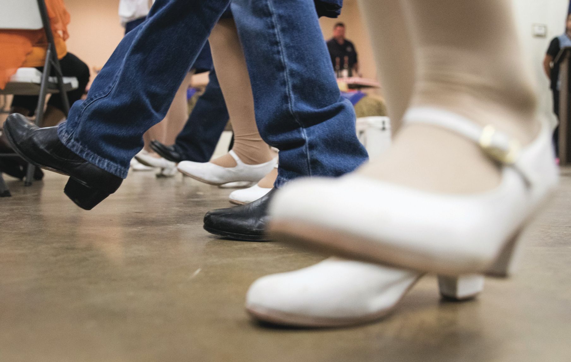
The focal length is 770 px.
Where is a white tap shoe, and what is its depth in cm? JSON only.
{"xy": [422, 213], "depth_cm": 64.5}
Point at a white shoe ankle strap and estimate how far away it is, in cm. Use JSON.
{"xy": [478, 135], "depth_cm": 68.9}
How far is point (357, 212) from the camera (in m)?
0.642
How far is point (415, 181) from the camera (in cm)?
67.6
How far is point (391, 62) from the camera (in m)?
0.854
